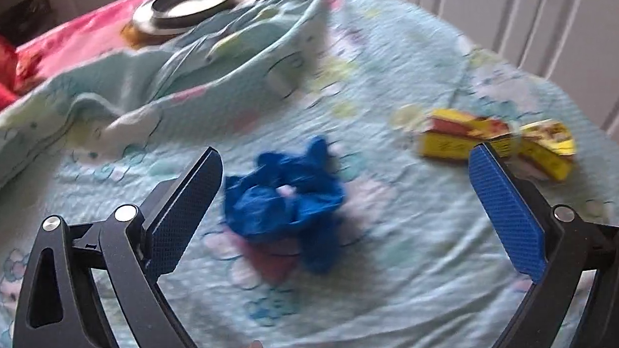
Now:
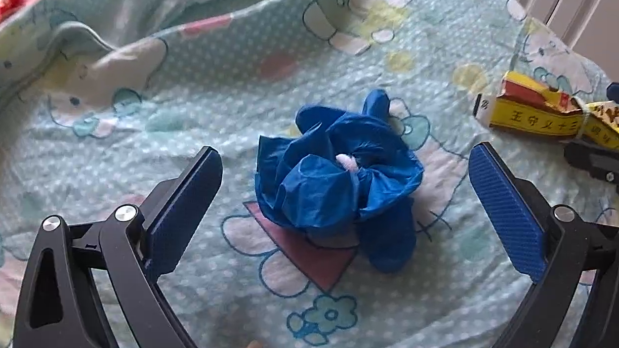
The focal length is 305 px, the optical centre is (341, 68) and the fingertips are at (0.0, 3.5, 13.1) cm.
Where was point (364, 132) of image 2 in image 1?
[299, 169]
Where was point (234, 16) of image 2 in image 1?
[210, 85]
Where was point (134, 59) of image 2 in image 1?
[136, 123]
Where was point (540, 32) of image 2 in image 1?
[486, 64]
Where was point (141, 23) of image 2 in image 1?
[140, 93]
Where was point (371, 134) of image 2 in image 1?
[304, 170]
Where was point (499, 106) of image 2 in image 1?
[428, 139]
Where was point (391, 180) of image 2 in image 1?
[318, 203]
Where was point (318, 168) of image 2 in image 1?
[262, 194]
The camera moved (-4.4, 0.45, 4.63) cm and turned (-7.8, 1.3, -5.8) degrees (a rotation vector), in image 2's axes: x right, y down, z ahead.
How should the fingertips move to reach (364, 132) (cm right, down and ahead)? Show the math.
In image 1: (299, 169)
Lens distortion: small
With the camera's turn undone = (299, 169) rotated by (7.8, -1.3, 5.8) degrees = (286, 120)
Shift in x = 286 - 364 = -78 px
Pixels from centre = 286 - 341 = -55 px
Depth = (focal length × move right - pixels from centre × move ahead) / shift = (305 × (-4.4) - (-55) × 4.63) / (-78) = (-1342 - (-254.65)) / (-78) = -1087.35 / (-78) = 13.9 cm
Right of the camera = (x - centre x) × depth / focal length = (364 - 341) × 13.9 / 305 = 1.0 cm
Down from the camera = (y - centre y) × depth / focal length = (132 - 68) × 13.9 / 305 = 2.9 cm
From the fingertips = (right, down, depth) - fingertips = (1.0, 2.9, 13.9) - (0.0, 3.5, 13.1) = (1.0, -0.6, 0.8) cm
Between the fingers? maybe
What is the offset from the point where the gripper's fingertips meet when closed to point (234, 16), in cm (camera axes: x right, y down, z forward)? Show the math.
In image 1: (210, 85)
Lens distortion: too large to triangulate
Depth ≈ 17.9 cm
Right of the camera ≈ -6.6 cm
Down from the camera ≈ -3.2 cm
From the fingertips = (right, down, depth) - fingertips = (-6.6, -3.2, 17.9) - (0.0, 3.5, 13.1) = (-6.6, -6.7, 4.8) cm
Between the fingers? no
